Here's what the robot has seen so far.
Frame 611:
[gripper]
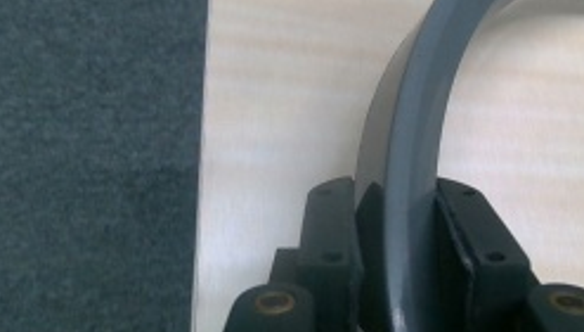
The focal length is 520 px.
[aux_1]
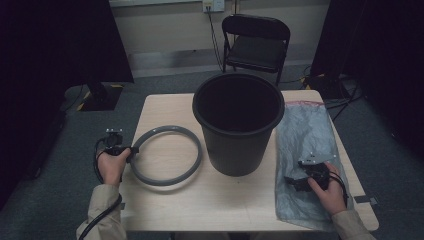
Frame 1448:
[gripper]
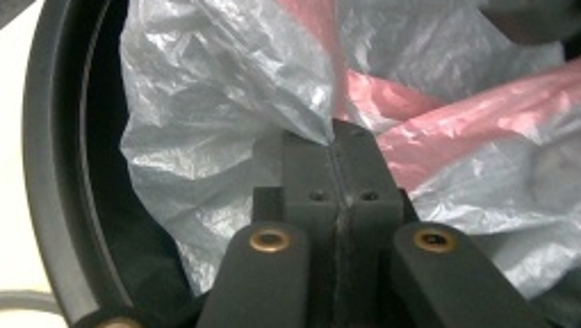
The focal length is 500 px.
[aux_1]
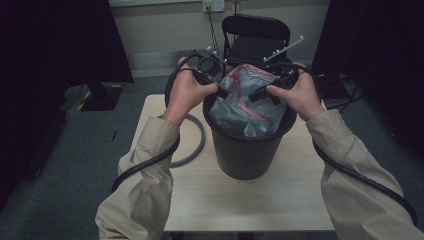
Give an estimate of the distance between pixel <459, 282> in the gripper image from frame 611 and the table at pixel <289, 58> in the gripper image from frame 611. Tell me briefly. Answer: They're about 9.7 cm apart.
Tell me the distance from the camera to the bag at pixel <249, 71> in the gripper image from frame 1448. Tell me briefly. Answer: I'd say 10.2 cm.
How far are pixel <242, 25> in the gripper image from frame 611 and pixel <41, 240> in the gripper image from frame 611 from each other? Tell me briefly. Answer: About 70.9 cm apart.
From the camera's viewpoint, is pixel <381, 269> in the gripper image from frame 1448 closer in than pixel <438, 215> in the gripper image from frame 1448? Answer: yes
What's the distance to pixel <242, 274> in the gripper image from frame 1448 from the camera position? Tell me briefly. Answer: 6.6 cm.
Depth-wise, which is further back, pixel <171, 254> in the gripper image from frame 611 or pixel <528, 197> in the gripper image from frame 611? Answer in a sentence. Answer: Pixel <171, 254> in the gripper image from frame 611 is the more distant one.
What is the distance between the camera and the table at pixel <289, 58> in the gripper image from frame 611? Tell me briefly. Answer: 15.4 cm from the camera.
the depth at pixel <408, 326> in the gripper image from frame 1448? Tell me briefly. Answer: Its depth is about 7.5 cm.
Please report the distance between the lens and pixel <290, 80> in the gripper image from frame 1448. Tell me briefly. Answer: 9.8 cm, roughly.
